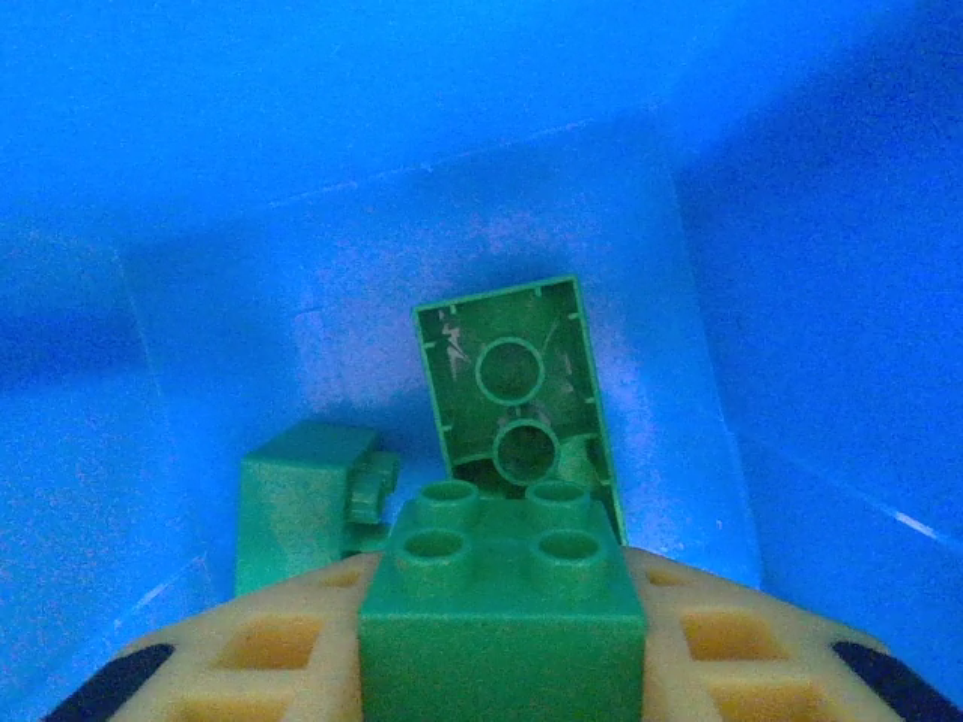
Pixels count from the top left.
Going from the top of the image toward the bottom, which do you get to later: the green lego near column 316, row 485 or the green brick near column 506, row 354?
the green lego
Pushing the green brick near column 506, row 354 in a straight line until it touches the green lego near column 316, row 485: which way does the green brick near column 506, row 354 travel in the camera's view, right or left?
left
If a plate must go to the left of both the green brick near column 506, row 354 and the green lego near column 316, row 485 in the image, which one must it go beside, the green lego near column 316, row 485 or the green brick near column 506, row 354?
the green lego
